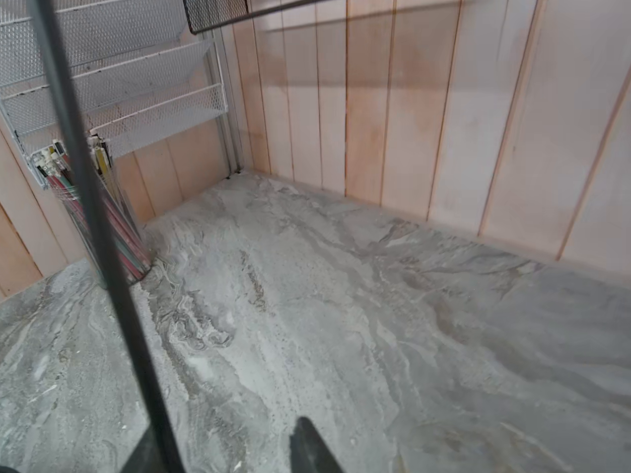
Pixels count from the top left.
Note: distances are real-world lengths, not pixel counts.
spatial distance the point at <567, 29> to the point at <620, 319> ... 9.4 in
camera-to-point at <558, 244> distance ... 17.7 in
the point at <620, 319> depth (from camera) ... 14.1 in
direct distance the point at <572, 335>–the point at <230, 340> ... 11.6 in
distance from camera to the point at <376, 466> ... 10.0 in
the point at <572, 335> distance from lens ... 13.6 in
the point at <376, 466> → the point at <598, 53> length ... 14.7 in
